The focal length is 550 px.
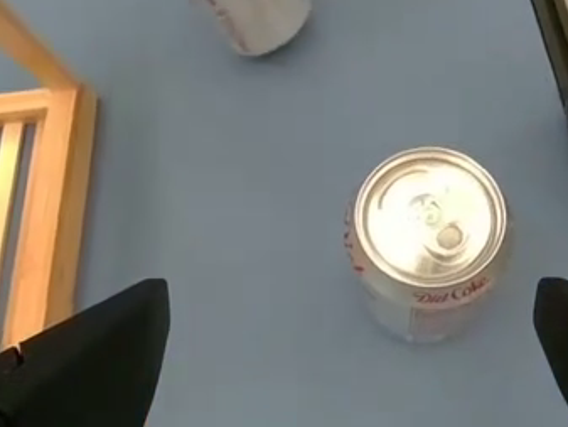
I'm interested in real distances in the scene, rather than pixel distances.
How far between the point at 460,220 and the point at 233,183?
0.188 metres

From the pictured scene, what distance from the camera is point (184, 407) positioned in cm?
31.0

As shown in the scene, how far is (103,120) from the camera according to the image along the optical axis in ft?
1.306

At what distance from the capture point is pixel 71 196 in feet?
1.164

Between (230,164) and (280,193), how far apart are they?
4.2cm

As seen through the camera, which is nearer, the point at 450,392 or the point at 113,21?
the point at 450,392

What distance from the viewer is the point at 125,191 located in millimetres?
371

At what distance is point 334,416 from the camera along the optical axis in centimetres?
29.5

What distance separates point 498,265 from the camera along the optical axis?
0.199 metres

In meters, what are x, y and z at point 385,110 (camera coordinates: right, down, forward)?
(0.067, -0.068, 0.360)

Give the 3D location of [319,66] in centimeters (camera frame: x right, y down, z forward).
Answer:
(2.5, -10.3, 38.2)

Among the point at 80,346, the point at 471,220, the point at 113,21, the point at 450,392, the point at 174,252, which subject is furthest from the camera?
the point at 113,21

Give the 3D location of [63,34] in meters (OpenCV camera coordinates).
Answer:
(-0.176, -0.143, 0.439)

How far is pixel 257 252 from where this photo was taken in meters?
0.338

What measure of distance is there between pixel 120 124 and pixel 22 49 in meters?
0.080

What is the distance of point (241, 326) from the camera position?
0.322 meters

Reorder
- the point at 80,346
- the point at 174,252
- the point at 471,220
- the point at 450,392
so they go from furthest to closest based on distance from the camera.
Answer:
1. the point at 174,252
2. the point at 450,392
3. the point at 471,220
4. the point at 80,346

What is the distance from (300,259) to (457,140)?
0.408 feet

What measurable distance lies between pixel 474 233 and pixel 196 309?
7.37 inches

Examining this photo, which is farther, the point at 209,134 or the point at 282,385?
the point at 209,134

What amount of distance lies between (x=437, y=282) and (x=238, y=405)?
0.159m

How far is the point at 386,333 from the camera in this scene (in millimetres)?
306

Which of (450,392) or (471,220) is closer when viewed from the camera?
(471,220)
